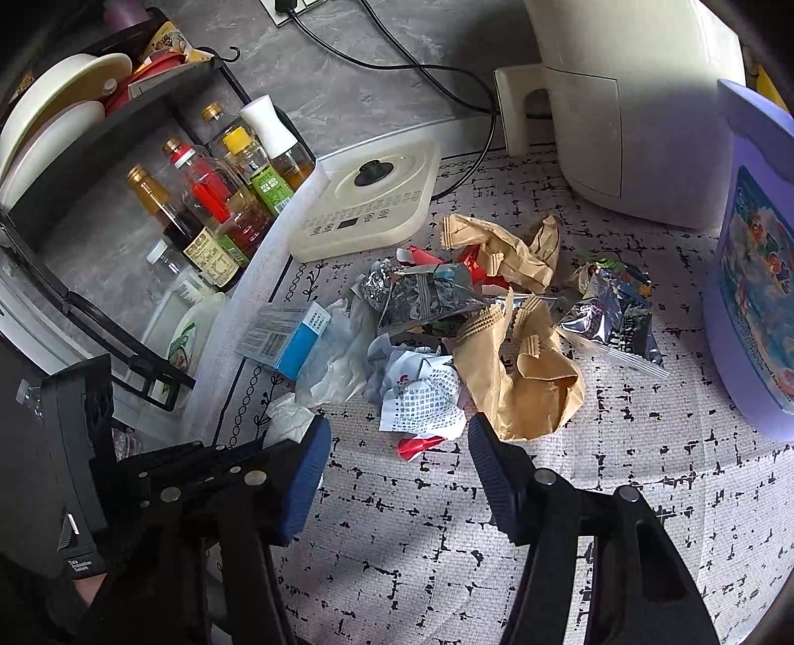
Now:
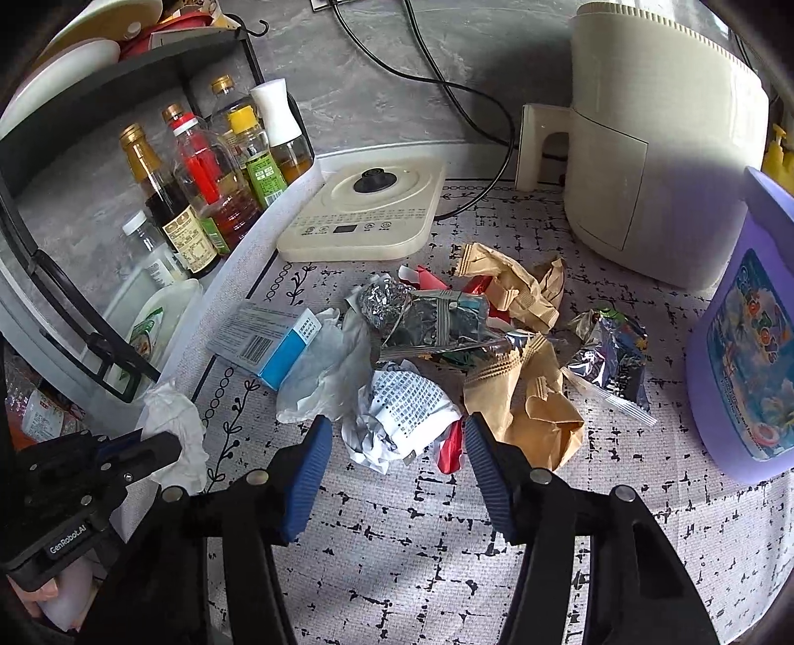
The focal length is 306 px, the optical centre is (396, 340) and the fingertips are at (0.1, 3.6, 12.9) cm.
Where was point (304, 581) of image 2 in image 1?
[324, 554]
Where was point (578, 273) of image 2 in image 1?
[579, 228]
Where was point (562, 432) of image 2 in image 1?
[559, 390]
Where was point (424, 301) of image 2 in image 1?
[405, 278]
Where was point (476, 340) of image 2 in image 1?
[454, 307]
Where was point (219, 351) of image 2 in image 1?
[245, 353]
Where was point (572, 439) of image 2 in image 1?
[570, 396]
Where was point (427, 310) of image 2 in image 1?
[409, 287]
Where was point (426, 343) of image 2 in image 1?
[412, 317]
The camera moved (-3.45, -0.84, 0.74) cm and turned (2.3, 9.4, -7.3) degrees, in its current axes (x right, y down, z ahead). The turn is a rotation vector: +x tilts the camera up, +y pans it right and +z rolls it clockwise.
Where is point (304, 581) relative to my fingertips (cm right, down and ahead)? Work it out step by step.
In image 1: (324, 554)
Lens distortion: large, but it mostly cancels out here
With the camera's turn undone = (324, 554) rotated by (-2.3, -9.4, 7.3) degrees = (235, 572)
Disparity in x = 235 - 304 = -69 px
Pixels from centre = 235 - 396 = -161 px
Depth = (focal length * move right - pixels from centre * move ahead) / disparity = (306 * (-3.45) - (-161) * 0.74) / (-69) = (-1055.7 - (-119.14)) / (-69) = -936.56 / (-69) = 13.6 cm
Right of the camera ≈ -5.6 cm
Down from the camera ≈ 14.6 cm
From the fingertips = (right, down, depth) - fingertips = (-5.6, 14.6, 13.6) - (0.1, 3.6, 12.9) = (-5.7, 11.0, 0.7) cm
Between the fingers? no
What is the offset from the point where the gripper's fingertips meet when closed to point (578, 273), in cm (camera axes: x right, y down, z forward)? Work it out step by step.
In image 1: (579, 228)
Lens distortion: too large to triangulate
Estimated depth ≈ 24.3 cm
Right of the camera ≈ 16.9 cm
Down from the camera ≈ -6.2 cm
From the fingertips = (right, down, depth) - fingertips = (16.9, -6.2, 24.3) - (0.1, 3.6, 12.9) = (16.8, -9.8, 11.4) cm
Between the fingers? no
